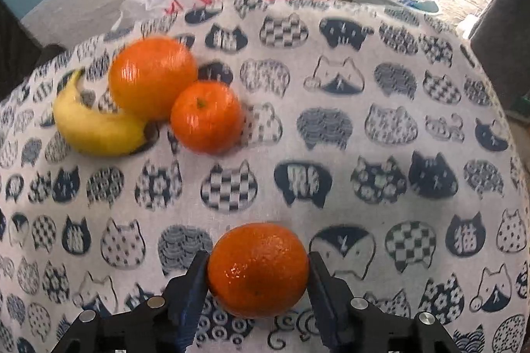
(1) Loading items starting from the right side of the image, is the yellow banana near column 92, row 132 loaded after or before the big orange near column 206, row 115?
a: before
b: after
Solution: b: after
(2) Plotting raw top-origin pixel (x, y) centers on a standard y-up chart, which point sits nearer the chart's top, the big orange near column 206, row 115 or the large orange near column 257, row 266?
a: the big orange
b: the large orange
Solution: b: the large orange
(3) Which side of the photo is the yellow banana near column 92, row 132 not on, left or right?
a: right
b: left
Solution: a: right
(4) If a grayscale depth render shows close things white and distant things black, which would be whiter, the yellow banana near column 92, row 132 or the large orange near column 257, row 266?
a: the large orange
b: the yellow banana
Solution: a: the large orange
